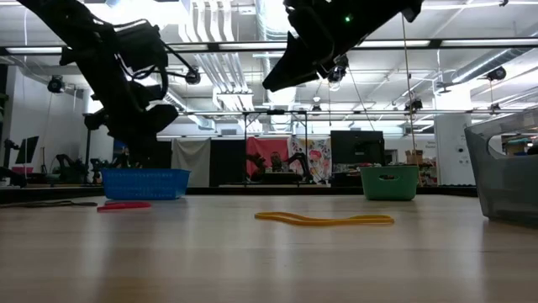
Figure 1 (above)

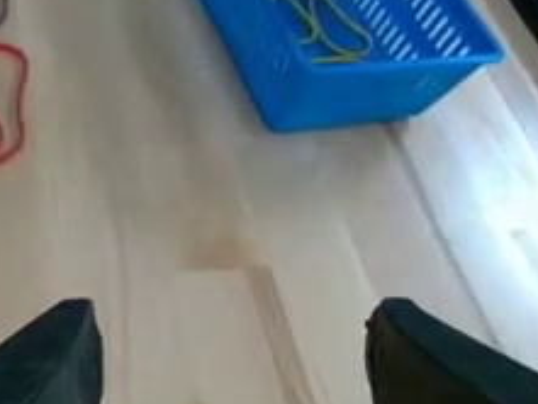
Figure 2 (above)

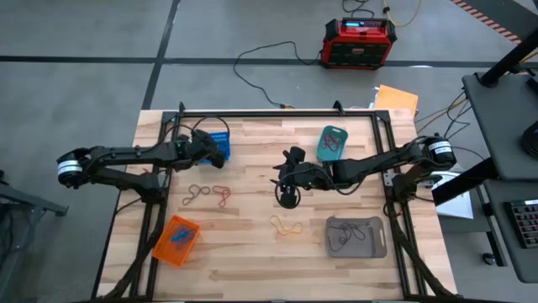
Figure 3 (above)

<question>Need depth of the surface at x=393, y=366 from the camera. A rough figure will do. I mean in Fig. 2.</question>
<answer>10 cm</answer>
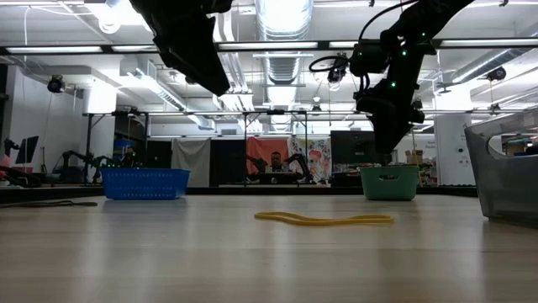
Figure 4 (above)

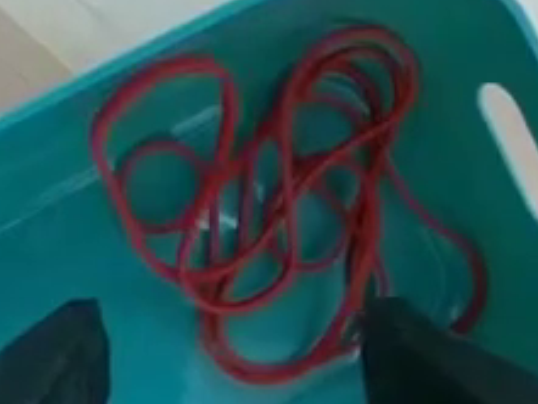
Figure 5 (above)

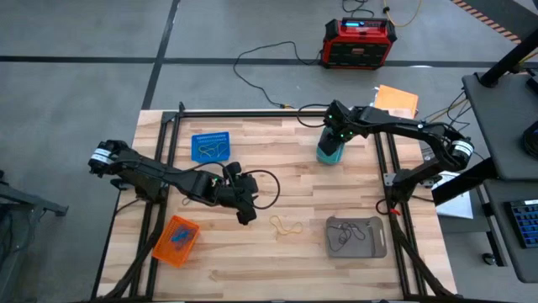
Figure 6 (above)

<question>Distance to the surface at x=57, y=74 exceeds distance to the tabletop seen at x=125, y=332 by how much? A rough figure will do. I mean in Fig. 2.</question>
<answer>6 cm</answer>
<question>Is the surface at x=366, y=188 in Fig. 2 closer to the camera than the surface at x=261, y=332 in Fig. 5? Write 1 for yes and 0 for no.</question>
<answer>0</answer>
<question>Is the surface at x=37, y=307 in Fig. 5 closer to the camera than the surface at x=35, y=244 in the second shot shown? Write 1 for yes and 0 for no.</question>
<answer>1</answer>
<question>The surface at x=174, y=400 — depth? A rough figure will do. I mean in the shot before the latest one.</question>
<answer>20 cm</answer>
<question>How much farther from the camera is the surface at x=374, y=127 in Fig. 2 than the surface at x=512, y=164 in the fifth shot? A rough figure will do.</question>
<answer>23 cm</answer>
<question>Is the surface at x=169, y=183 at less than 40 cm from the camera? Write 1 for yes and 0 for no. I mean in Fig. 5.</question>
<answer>1</answer>
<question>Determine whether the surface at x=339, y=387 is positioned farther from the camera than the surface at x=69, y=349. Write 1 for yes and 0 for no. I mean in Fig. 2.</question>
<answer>1</answer>
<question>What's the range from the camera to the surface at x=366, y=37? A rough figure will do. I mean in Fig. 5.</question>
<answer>18 cm</answer>
